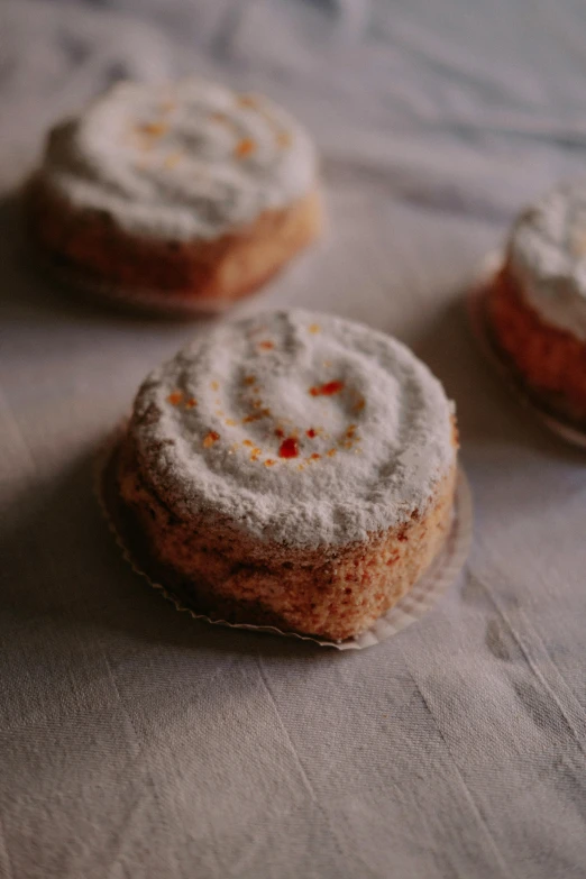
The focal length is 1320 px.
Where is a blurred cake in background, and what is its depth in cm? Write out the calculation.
Position in the image: (174, 194)
Endpoints: (26, 205), (316, 183)
Size in the image = √((316 - 26)² + (205 - 183)²) = 291 px
True size ≈ 8.2 cm
Depth = focal length · true size / size in the image = 1320 · 8.2 / 291 = 37.2 cm
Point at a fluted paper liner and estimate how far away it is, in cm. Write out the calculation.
Position in the image: (362, 640)
Endpoints: (109, 525), (449, 583)
Size in the image = √((449 - 109)² + (583 - 525)²) = 345 px
True size ≈ 8.1 cm
Depth = focal length · true size / size in the image = 1320 · 8.1 / 345 = 31.0 cm
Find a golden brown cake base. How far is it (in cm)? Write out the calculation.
Position in the image: (282, 569)
Endpoints: (137, 532), (417, 579)
Size in the image = √((417 - 137)² + (579 - 532)²) = 284 px
True size ≈ 6.2 cm
Depth = focal length · true size / size in the image = 1320 · 6.2 / 284 = 28.8 cm
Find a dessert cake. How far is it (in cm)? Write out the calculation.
Position in the image: (292, 473)
Endpoints: (120, 459), (454, 483)
Size in the image = √((454 - 120)² + (483 - 459)²) = 335 px
True size ≈ 7.4 cm
Depth = focal length · true size / size in the image = 1320 · 7.4 / 335 = 29.2 cm
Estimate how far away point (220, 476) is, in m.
0.289
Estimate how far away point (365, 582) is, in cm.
28.8
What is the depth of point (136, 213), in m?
0.360
